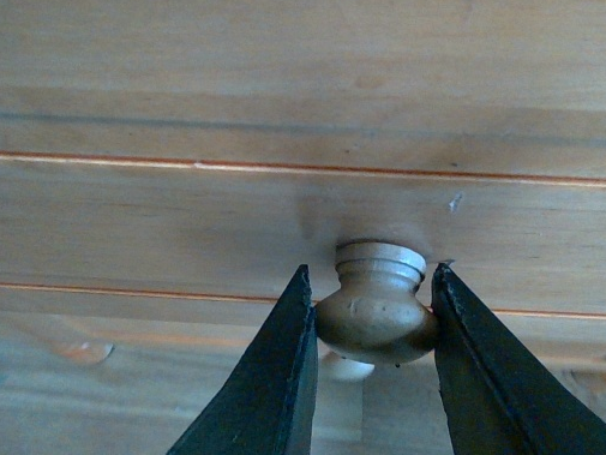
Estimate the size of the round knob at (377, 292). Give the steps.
Real size ≈ 2.2 cm
Endpoints: (377, 243), (377, 363)
Apparent size = 363 - 243 = 120 px
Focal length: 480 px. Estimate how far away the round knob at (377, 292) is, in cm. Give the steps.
Distance from the camera = focal length · real size / apparent size = 480 · 2.2 / 120 = 8.8 cm
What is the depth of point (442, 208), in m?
0.081
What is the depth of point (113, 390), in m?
0.382
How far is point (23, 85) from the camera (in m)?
0.067
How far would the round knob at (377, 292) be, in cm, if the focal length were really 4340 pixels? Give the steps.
Distance from the camera = focal length · real size / apparent size = 4340 · 2.2 / 120 = 79.6 cm
